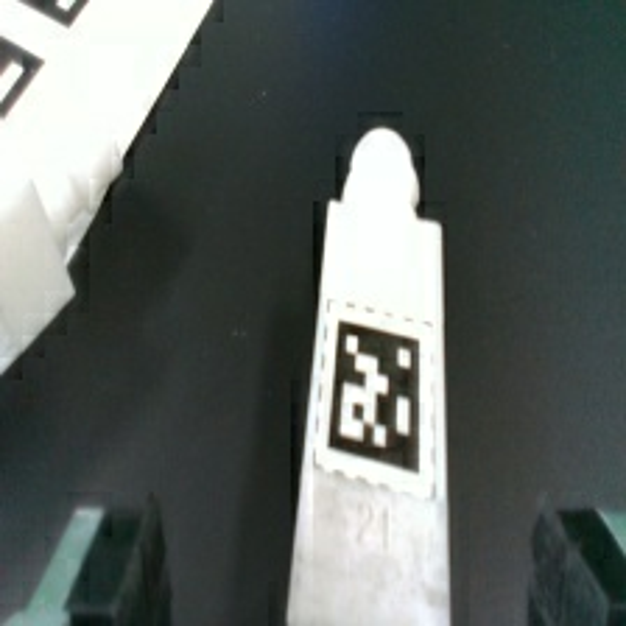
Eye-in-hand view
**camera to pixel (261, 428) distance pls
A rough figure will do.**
Approximately 13 cm.

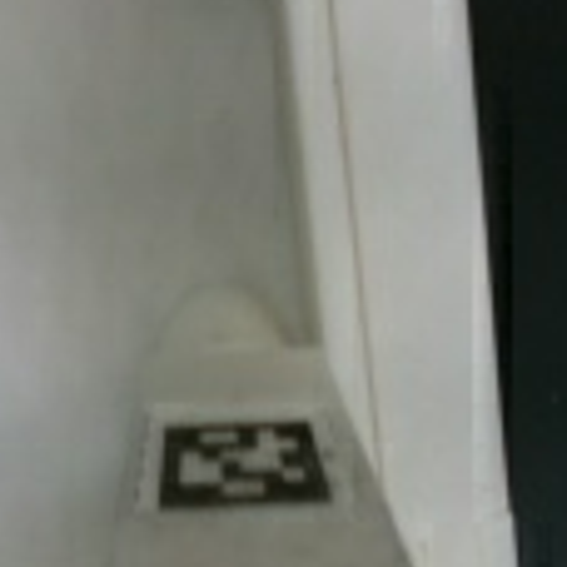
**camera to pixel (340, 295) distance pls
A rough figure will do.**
Approximately 13 cm.

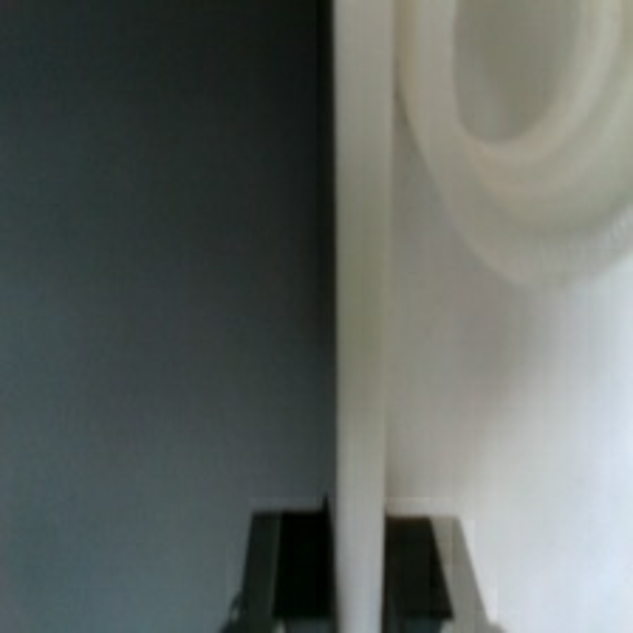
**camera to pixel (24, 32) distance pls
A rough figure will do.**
Approximately 10 cm.

